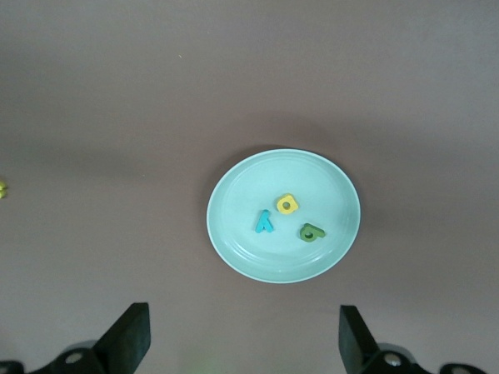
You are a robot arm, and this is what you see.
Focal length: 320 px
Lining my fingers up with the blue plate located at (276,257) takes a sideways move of 1.0 in right.
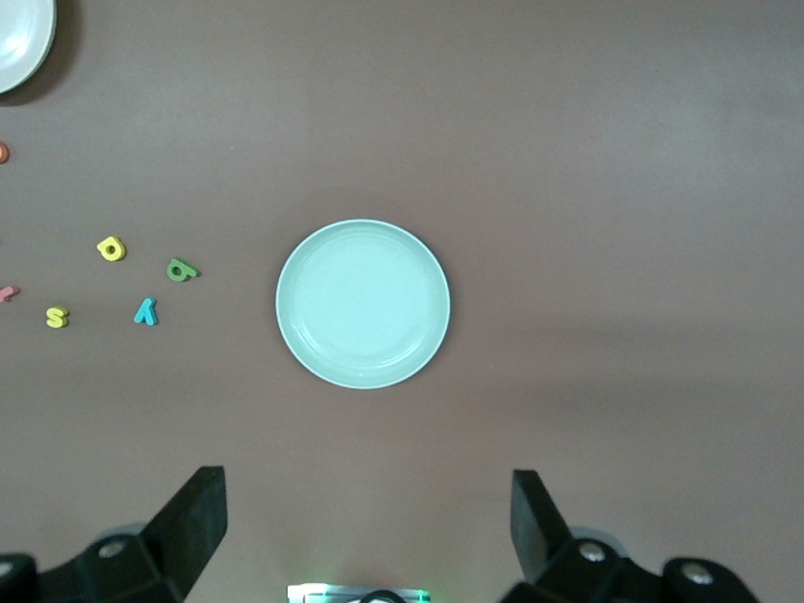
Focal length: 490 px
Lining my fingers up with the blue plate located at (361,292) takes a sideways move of 1.5 in left.
